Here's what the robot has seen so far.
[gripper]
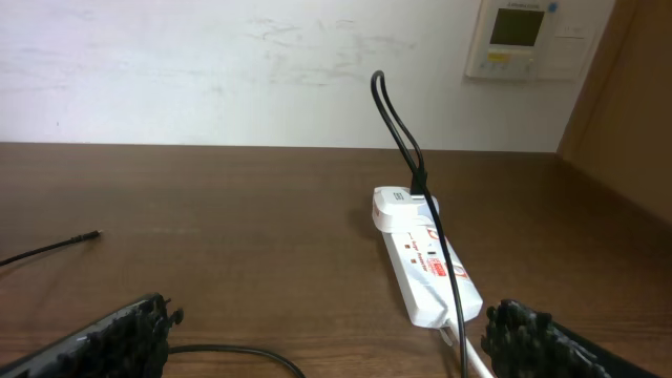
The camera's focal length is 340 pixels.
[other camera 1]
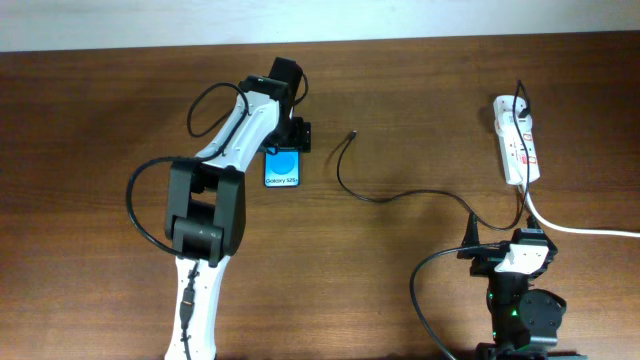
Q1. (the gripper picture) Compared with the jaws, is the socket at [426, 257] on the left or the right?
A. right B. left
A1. A

